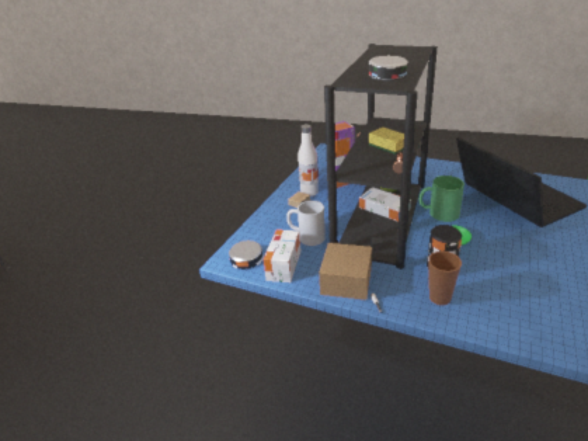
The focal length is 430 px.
Which is the far one, the bottle at <308, 163> or the box at <345, 271>?
The bottle
What is the distance between the camera and the can at <246, 254>? Give it in feet.
3.7 feet
For the log: distance between the box at <345, 271> and the can at <246, 254>? Give it in feet.
0.9 feet
Tell me the distance from the viewpoint to the surface at <190, 200>. Give it in feet.
9.0 feet
